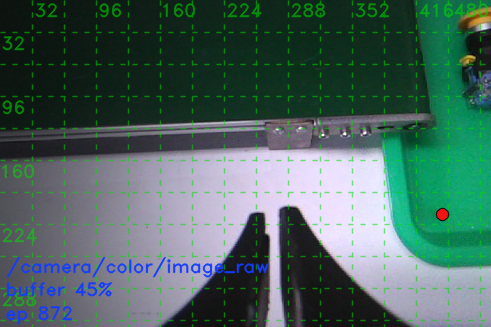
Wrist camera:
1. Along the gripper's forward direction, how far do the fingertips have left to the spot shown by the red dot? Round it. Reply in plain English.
7 inches.
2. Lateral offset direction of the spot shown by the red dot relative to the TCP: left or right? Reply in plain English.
Right, as far as I can tell.
